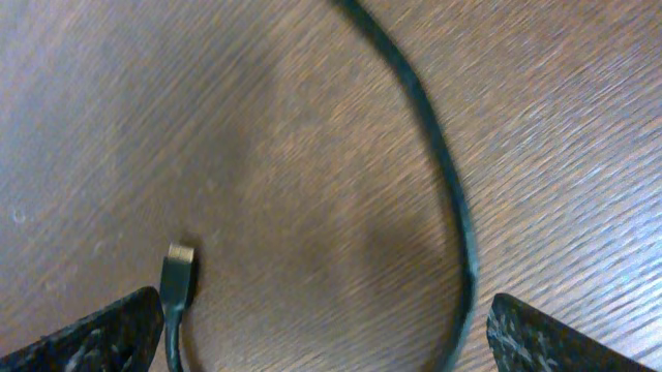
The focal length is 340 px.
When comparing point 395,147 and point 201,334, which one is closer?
point 395,147

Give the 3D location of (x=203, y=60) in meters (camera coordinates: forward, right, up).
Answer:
(0.153, -0.057, 0.057)

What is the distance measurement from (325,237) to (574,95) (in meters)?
0.096

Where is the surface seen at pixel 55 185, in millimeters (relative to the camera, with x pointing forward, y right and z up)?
(188, -154, 0)

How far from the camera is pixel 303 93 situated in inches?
5.33

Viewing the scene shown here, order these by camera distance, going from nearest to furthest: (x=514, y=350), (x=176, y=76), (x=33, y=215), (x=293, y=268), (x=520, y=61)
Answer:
(x=514, y=350)
(x=520, y=61)
(x=293, y=268)
(x=176, y=76)
(x=33, y=215)

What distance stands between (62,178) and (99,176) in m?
0.030

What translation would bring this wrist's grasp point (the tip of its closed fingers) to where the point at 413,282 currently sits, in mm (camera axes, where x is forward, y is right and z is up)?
(26, 31, 0)

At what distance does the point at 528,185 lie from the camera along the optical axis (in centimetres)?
10.8

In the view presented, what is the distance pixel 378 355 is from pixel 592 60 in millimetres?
122

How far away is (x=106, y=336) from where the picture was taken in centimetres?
7.1

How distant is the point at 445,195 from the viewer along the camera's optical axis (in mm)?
117

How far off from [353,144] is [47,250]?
0.620 ft

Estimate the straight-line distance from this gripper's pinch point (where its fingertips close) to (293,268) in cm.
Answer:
4.4

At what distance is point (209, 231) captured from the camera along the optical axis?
151mm

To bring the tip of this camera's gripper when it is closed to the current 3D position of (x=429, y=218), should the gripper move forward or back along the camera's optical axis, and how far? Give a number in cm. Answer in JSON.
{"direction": "forward", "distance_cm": 2.4}

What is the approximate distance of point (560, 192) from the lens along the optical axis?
10.5 cm

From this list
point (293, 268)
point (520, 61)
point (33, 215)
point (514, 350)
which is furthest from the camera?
point (33, 215)

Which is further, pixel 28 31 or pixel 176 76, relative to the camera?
pixel 28 31

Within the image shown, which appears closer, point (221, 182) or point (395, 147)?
point (395, 147)

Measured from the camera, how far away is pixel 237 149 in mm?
146

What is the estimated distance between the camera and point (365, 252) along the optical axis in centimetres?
12.7

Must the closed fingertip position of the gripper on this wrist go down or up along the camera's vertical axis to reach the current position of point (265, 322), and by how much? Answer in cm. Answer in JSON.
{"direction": "down", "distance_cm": 2.4}

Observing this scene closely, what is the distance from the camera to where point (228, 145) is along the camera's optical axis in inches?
5.82

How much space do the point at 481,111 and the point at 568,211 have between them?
0.137ft

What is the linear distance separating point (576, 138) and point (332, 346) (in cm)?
11.2

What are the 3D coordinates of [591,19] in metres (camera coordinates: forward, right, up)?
(0.102, 0.081, 0.051)
